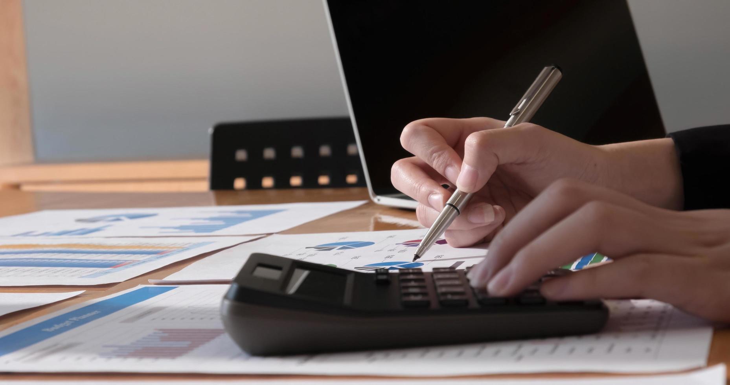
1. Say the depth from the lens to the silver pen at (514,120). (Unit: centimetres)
57.7 cm, roughly.
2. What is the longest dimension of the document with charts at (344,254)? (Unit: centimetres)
I make the document with charts at (344,254) about 26.2 cm.
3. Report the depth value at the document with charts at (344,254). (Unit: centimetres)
Depth: 55.5 cm.
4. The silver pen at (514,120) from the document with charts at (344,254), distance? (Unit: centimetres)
approx 12.9 cm
